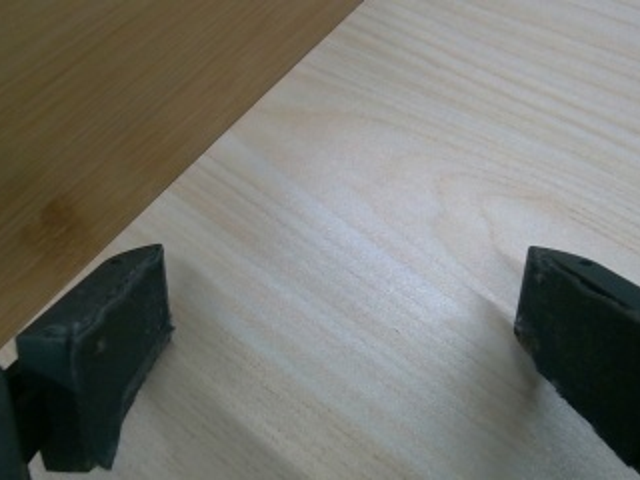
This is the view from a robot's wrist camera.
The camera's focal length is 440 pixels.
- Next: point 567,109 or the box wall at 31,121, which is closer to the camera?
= box wall at 31,121
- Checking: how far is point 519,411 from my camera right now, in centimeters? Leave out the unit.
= 9.4
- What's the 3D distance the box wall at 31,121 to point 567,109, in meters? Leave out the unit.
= 0.146
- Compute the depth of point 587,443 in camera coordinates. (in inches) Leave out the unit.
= 3.6
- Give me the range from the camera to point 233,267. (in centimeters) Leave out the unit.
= 11.0
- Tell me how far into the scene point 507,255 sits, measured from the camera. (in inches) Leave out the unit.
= 4.5
